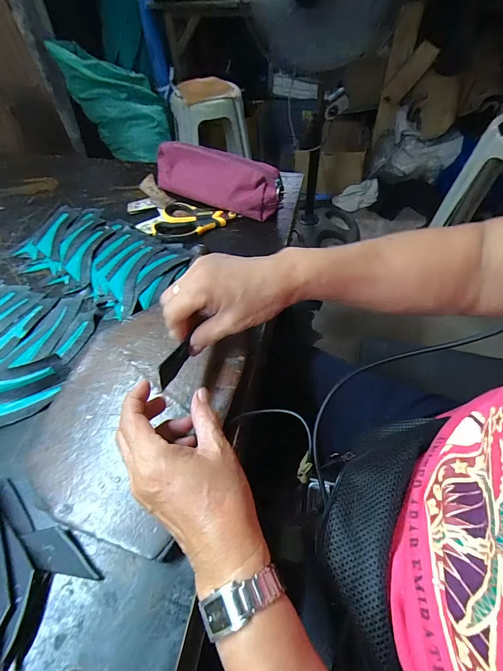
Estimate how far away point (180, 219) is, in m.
0.524
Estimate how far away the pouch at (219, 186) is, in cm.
53.0
